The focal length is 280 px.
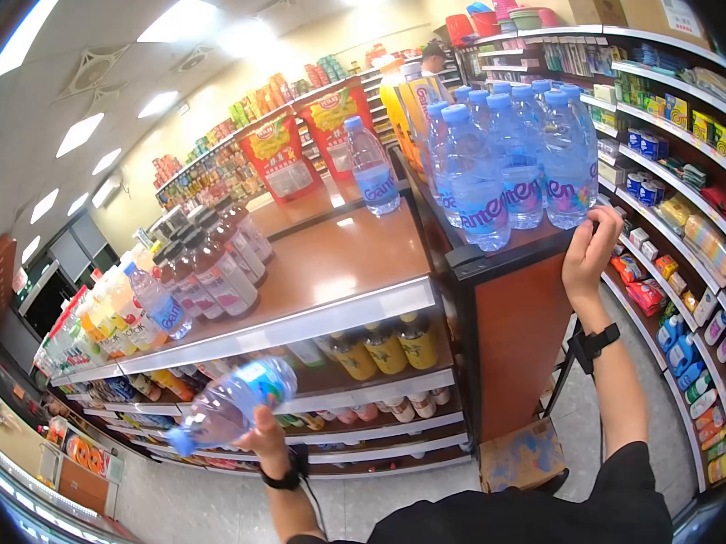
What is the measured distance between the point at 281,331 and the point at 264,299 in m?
0.516

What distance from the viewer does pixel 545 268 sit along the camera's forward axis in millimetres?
327

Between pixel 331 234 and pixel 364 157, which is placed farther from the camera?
pixel 331 234

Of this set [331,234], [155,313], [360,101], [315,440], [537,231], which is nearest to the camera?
[537,231]

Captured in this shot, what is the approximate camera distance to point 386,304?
38.2 cm

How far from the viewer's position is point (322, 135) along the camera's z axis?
0.688 metres

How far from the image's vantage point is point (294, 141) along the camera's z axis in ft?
2.285

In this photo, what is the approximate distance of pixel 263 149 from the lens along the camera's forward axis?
2.323ft

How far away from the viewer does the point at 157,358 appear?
495 millimetres

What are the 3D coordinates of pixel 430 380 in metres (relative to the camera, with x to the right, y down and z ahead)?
(0.142, 0.229, 0.548)

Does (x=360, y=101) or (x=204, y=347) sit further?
(x=360, y=101)

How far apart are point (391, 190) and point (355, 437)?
2.939ft

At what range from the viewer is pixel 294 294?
874 millimetres

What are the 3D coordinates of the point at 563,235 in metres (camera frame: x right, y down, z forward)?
(0.286, -0.054, 0.320)

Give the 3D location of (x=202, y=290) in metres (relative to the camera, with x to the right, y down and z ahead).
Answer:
(-0.287, 0.032, 0.441)

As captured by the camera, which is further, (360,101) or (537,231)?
(360,101)

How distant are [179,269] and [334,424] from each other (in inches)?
27.44

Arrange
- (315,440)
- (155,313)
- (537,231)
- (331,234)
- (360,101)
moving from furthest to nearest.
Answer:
(315,440), (331,234), (360,101), (155,313), (537,231)

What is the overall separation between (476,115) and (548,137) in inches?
4.76

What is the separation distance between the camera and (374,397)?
0.568 metres

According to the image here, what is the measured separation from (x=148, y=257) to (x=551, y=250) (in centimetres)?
82.4

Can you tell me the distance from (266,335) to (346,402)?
0.283 metres

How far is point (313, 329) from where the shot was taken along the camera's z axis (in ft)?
1.345
